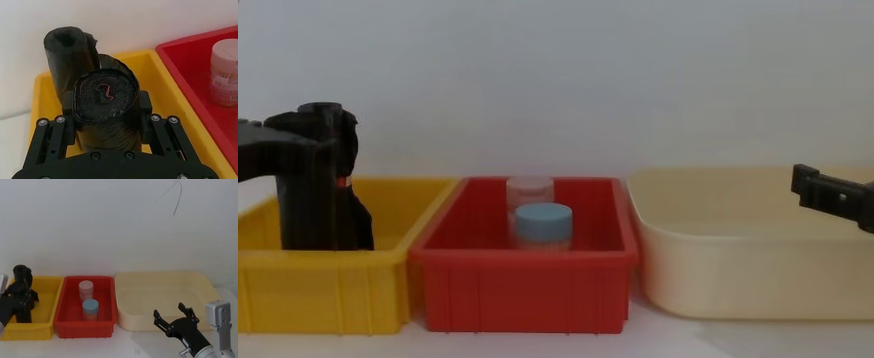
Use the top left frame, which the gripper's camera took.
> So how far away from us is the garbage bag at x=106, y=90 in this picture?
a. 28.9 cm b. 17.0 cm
b. 17.0 cm
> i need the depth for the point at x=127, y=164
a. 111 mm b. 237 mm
a. 111 mm
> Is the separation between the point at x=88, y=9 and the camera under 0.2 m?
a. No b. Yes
a. No
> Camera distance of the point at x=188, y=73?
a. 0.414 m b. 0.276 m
a. 0.414 m
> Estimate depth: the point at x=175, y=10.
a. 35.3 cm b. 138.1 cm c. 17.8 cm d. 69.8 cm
a. 35.3 cm
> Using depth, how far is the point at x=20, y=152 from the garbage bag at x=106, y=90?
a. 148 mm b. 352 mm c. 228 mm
c. 228 mm
